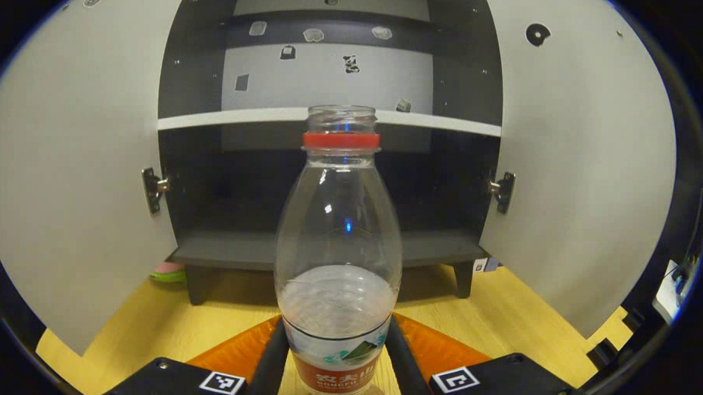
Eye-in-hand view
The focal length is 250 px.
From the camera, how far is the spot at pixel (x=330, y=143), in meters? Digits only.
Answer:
0.080
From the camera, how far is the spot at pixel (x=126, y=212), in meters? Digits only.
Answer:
0.177
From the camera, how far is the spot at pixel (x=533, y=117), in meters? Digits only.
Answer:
0.227
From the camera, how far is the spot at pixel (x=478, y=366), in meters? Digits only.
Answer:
0.064
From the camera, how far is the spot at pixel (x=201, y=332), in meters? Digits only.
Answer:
0.266
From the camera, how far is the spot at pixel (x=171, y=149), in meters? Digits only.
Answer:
0.263
